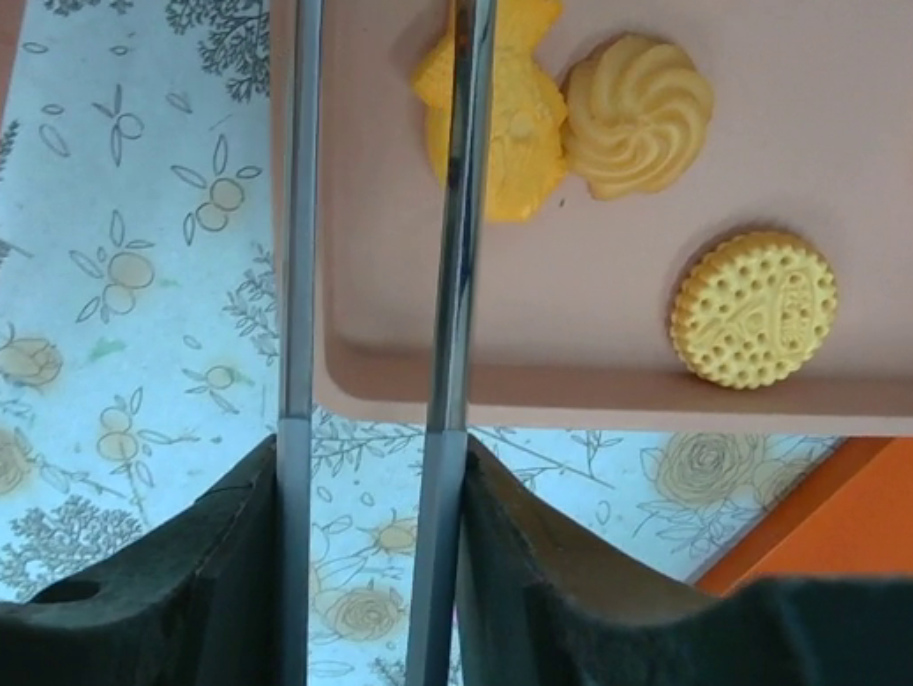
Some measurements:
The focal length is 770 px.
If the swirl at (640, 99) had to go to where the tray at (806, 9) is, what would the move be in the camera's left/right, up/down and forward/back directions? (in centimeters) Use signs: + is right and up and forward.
[4.7, 2.7, 0.8]

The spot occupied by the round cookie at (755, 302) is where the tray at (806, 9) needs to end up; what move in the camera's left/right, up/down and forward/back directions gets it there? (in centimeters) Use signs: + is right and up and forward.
[-0.3, -7.5, 2.1]

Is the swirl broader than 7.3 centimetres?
Nope

